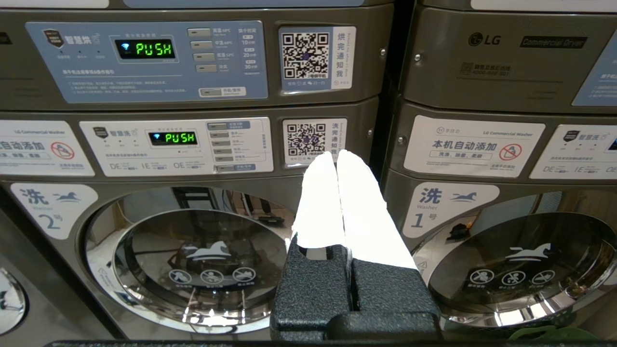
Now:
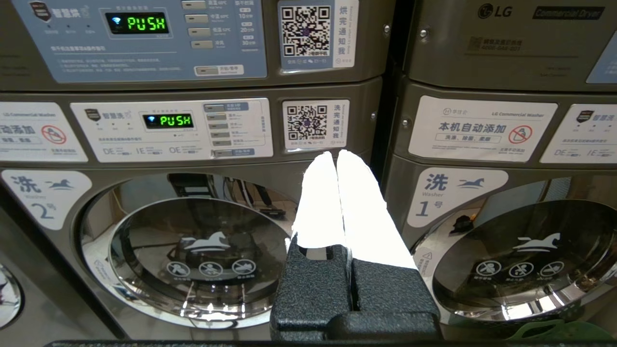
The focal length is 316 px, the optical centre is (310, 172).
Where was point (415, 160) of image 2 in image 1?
[410, 175]
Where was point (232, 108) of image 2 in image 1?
[234, 127]
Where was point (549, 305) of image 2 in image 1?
[540, 312]
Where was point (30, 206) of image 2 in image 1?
[37, 216]
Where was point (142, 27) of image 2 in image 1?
[150, 52]
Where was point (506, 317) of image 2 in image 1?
[498, 323]
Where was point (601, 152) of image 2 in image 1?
[587, 169]
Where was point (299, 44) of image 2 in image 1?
[299, 67]
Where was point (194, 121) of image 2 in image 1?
[198, 138]
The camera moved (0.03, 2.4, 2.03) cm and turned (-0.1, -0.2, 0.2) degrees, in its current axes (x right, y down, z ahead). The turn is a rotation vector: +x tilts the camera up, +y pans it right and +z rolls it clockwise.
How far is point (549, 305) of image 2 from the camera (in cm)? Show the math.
Same point in image 1: (540, 312)
Lens distortion: small
Corrected for the turn = (540, 312) rotated by (0.1, 0.2, -0.2) degrees = (542, 311)
Shift in x = 542 - 549 = -7 px, too small to triangulate
Estimated depth ~ 80.5 cm
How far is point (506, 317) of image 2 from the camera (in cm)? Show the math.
Same point in image 1: (498, 323)
Lens distortion: small
Corrected for the turn = (498, 323) rotated by (0.1, 0.2, -0.2) degrees = (500, 322)
Shift in x = 500 - 506 = -6 px, too small to triangulate
Estimated depth ~ 82.3 cm
